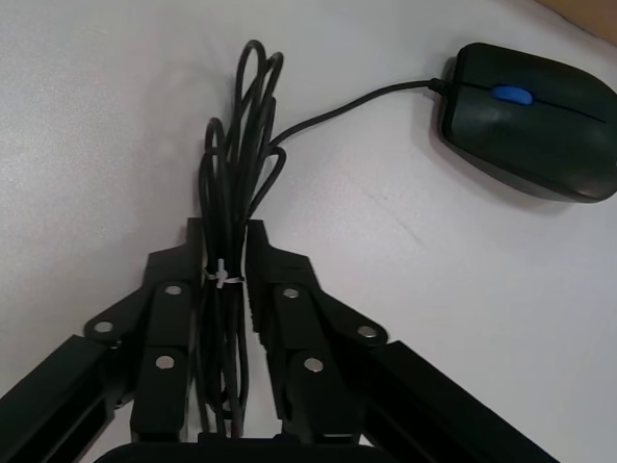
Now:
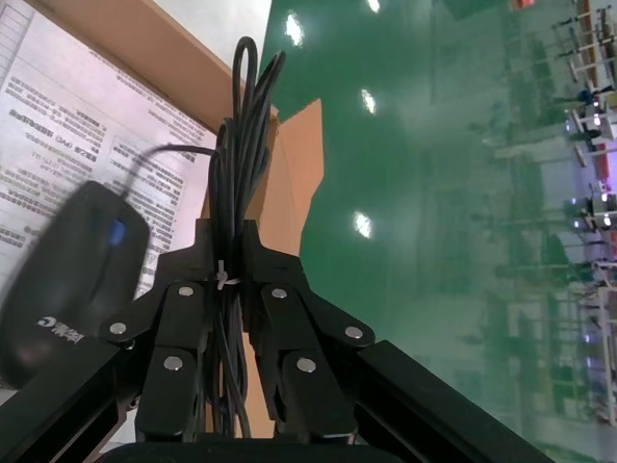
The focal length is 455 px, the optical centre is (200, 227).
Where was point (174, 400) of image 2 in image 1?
on the gripper
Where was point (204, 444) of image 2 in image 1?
on the gripper
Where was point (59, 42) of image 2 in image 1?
out of view
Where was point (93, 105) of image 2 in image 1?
out of view
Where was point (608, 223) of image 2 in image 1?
out of view
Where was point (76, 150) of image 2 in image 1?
out of view
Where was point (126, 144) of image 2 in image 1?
out of view
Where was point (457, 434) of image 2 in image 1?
on the gripper
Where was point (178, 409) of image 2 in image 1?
on the gripper
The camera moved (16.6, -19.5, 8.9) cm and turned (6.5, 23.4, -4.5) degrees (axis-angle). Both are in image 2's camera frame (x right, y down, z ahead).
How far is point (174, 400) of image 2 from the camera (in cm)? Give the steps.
Same point in image 1: it moves with the camera, so can't triangulate
Depth ~ 8.1 cm
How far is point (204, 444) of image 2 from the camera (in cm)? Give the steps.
Same point in image 1: it moves with the camera, so can't triangulate
Depth ~ 6.8 cm
